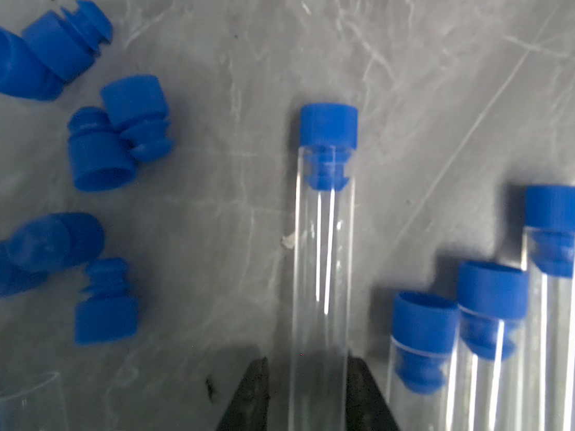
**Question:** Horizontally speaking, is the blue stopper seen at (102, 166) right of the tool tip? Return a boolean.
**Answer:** False

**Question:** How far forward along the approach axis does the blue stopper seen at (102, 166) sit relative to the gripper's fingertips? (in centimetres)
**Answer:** Something like 2.3 cm.

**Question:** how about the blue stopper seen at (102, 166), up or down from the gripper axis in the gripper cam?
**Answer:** Up, in the image.

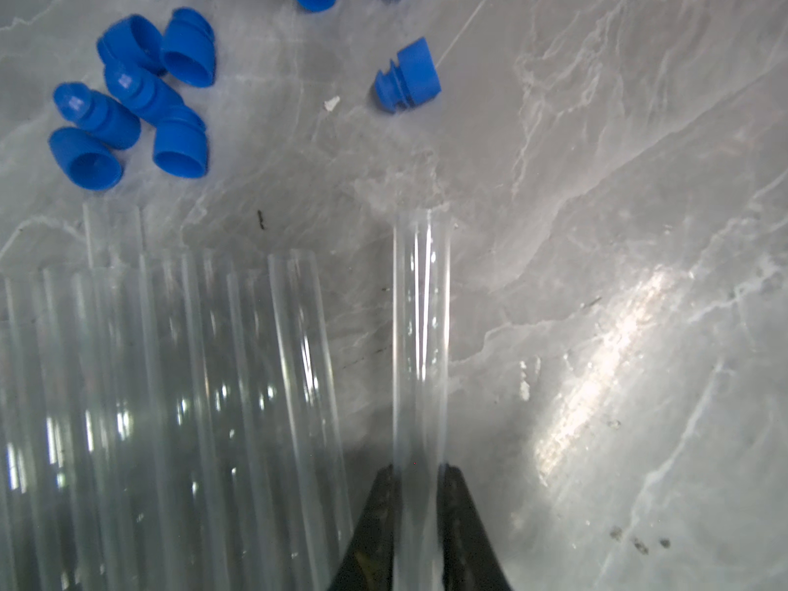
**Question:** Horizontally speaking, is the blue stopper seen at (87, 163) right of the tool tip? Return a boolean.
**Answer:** False

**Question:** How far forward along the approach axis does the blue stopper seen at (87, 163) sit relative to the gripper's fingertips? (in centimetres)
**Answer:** Something like 6.5 cm.

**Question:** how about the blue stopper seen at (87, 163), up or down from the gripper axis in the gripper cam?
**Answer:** Up, in the image.

